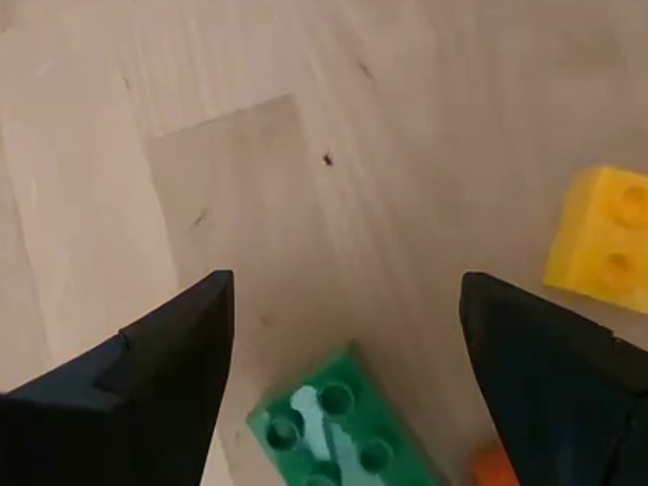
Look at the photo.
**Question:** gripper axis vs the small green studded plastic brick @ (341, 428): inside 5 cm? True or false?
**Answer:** True.

